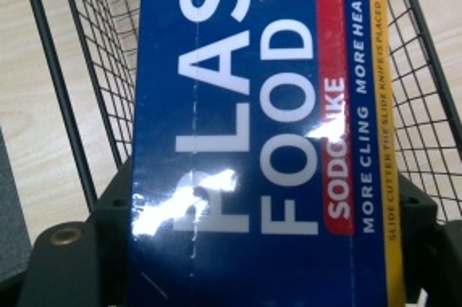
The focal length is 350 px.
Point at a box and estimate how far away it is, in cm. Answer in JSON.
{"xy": [265, 257], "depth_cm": 6.6}
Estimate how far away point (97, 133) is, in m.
0.24
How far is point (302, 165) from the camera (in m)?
0.07
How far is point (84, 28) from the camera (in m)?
0.23
